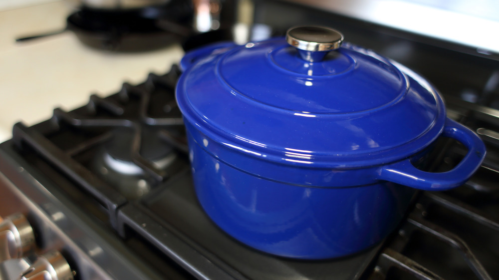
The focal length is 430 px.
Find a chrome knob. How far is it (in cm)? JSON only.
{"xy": [314, 41], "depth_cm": 40.1}
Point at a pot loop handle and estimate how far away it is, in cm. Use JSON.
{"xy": [439, 178], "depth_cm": 34.5}
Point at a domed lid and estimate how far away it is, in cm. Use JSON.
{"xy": [310, 100], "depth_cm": 37.9}
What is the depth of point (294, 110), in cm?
37.0
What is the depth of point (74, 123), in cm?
57.2
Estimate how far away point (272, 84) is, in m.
0.396
